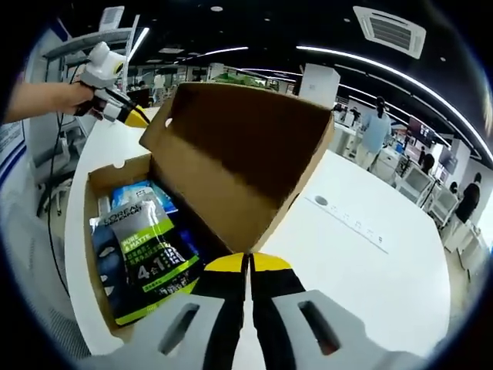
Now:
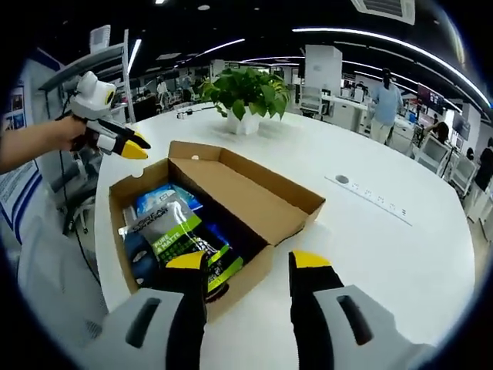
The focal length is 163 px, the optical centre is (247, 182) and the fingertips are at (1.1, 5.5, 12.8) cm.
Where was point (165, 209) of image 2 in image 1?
[139, 207]
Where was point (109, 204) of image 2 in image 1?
[85, 191]
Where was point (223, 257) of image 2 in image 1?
[191, 268]
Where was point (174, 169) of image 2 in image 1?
[155, 166]
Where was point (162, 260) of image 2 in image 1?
[129, 260]
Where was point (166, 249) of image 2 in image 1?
[133, 249]
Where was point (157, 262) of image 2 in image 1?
[123, 261]
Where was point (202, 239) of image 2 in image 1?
[172, 245]
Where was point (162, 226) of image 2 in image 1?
[134, 224]
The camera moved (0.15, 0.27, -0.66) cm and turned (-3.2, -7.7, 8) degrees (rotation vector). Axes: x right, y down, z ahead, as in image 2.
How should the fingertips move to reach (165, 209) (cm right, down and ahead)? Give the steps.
Same point in image 1: (139, 207)
Lens distortion: too large to triangulate
Depth by eye: about 21.8 cm
Right of the camera: about -12.2 cm
Down from the camera: about 4.0 cm
From the fingertips = (right, down, depth) - fingertips = (-12.2, 4.0, 21.8) - (1.1, 5.5, 12.8) = (-13.3, -1.5, 9.0) cm
Between the fingers? no
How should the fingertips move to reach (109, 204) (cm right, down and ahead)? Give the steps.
Same point in image 1: (85, 191)
Lens distortion: too large to triangulate
Depth by eye: about 20.7 cm
Right of the camera: about -24.1 cm
Down from the camera: about 3.9 cm
From the fingertips = (right, down, depth) - fingertips = (-24.1, 3.9, 20.7) - (1.1, 5.5, 12.8) = (-25.2, -1.6, 7.9) cm
Between the fingers? no
